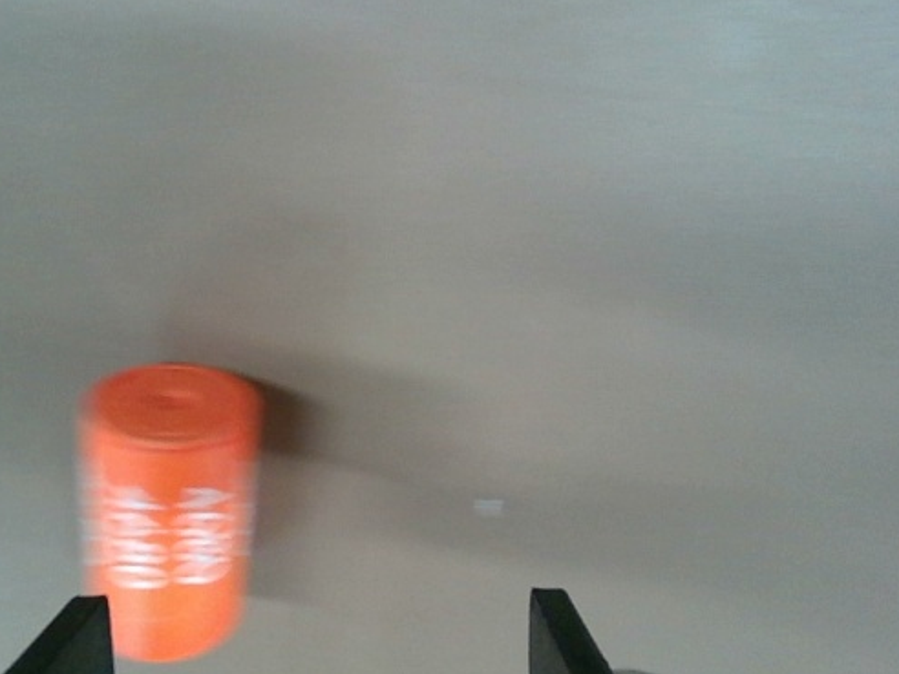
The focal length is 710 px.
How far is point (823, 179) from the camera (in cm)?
18.5
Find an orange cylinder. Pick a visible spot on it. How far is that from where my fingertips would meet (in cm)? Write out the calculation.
Where the fingertips would meet: pixel (324, 608), depth ≈ 16.4 cm
Orange cylinder: pixel (167, 428), depth ≈ 19.2 cm
Ahead = object depth − fingertip depth = 19.2 − 16.4 = 2.8 cm
Right of the fingertips ≈ -4.4 cm
Down from the fingertips ≈ -3.8 cm
Straight-line distance = √(ahead² + right² + down²) = √(2.8² + (-4.4)² + (-3.8)²) = 6.5 cm
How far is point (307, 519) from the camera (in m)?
0.24
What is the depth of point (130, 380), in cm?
20.5
